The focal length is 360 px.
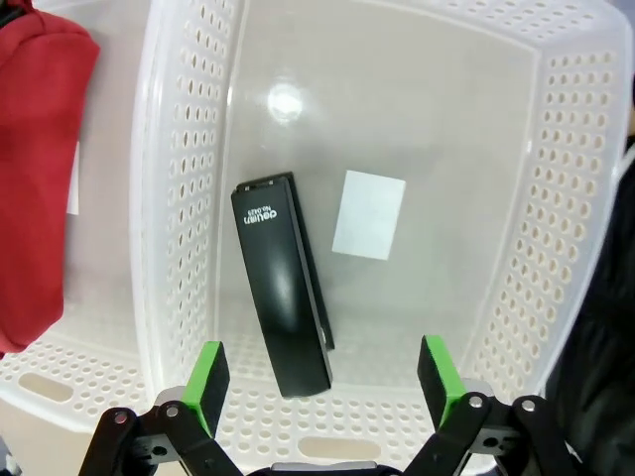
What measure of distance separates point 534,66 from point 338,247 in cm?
17.1

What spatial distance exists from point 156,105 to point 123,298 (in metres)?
0.160

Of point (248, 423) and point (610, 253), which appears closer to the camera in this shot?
point (248, 423)

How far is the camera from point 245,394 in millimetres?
235

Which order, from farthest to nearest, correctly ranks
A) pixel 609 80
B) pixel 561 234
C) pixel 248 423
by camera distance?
pixel 248 423, pixel 561 234, pixel 609 80

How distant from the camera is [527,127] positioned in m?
0.189

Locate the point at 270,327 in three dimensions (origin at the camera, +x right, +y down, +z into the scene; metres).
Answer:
(-0.024, 0.041, 0.177)

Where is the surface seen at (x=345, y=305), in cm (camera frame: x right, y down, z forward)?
(1.8, 3.9, 23.1)

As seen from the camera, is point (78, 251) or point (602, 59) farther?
point (78, 251)

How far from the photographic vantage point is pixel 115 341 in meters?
0.240

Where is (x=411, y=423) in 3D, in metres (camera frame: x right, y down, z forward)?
(0.066, 0.127, 0.228)

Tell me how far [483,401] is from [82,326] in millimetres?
275

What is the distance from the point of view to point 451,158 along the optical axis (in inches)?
7.87

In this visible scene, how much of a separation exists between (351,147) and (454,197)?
0.229 feet

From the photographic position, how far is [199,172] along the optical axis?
0.177 metres

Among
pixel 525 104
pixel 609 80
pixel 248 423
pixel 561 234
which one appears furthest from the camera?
pixel 248 423

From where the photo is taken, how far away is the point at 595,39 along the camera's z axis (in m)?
0.120

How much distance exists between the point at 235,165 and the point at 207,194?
0.96 inches

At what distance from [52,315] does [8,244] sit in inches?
3.00

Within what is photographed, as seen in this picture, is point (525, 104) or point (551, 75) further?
point (525, 104)

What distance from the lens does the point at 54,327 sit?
23.8 centimetres

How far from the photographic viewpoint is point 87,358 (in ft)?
0.764

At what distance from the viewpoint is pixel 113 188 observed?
0.668 feet
